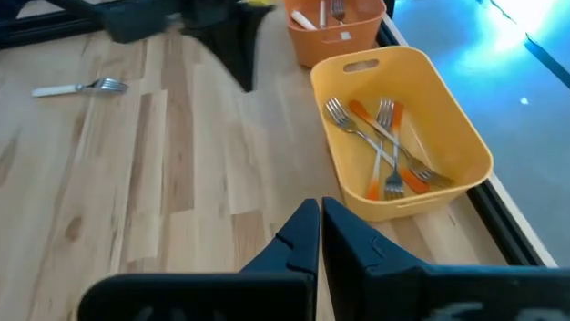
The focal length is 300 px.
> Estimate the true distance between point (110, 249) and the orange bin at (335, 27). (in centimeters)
40.2
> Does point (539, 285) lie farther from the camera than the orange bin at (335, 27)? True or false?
False.
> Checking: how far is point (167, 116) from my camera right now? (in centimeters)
45.7
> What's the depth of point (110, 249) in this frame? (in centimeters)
34.7
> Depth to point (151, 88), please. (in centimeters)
49.5
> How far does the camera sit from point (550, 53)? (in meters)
1.610
